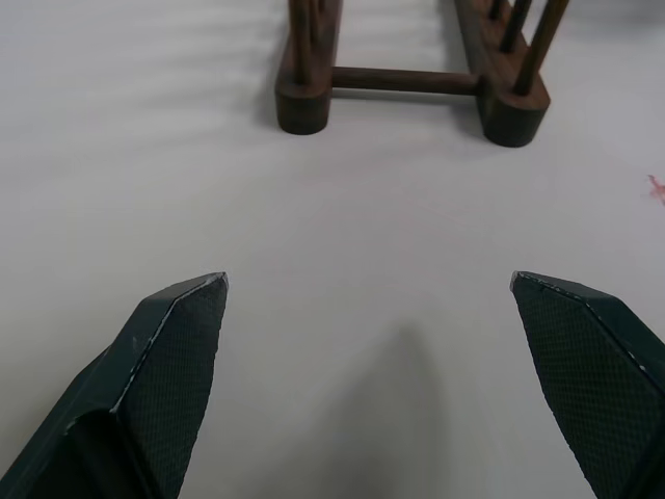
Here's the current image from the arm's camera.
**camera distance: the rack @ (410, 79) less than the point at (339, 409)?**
no

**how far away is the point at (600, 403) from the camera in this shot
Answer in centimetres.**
approx. 6.9 centimetres

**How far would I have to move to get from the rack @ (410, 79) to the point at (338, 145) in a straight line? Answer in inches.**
approx. 1.9 inches

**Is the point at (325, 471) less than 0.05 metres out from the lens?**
no

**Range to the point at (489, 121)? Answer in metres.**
approx. 0.180 metres

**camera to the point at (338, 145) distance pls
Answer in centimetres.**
approx. 18.3 centimetres

